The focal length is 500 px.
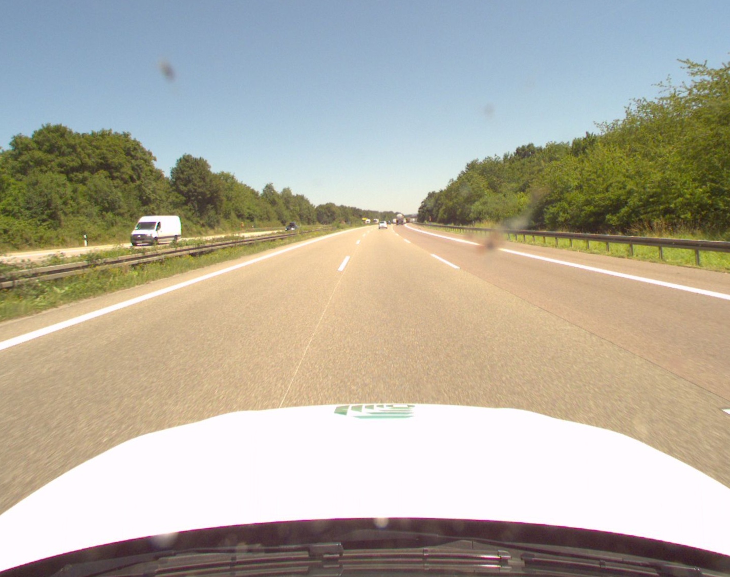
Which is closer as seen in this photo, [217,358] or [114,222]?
[217,358]

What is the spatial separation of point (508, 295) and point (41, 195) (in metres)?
48.2

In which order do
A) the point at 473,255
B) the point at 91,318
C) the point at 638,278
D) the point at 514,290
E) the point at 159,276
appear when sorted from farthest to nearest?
the point at 473,255, the point at 159,276, the point at 638,278, the point at 514,290, the point at 91,318

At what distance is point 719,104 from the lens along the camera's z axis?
2501 cm

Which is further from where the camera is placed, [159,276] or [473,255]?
[473,255]

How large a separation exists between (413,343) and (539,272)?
901 centimetres

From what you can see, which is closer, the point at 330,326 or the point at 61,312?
the point at 330,326

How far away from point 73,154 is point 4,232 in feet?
78.8

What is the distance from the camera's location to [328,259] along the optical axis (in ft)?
67.1

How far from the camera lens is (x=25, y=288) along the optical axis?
10.5m

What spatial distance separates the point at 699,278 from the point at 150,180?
67388mm

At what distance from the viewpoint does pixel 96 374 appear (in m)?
5.45

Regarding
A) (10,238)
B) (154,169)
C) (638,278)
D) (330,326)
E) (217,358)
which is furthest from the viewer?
(154,169)

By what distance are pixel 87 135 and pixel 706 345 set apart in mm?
72894

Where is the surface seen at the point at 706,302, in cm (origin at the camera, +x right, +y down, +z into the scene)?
(592, 21, 870)

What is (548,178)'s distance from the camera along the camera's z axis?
137 feet

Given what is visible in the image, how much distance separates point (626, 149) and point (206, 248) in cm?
2841

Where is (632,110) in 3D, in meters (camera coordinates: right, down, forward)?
(22.60, -14.76, 39.98)

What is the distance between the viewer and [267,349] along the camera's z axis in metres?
6.23

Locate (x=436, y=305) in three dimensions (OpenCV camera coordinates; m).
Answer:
(1.29, 0.27, 9.05)

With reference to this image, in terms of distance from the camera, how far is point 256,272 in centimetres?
1614

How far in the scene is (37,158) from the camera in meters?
55.5

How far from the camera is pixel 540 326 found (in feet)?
23.2
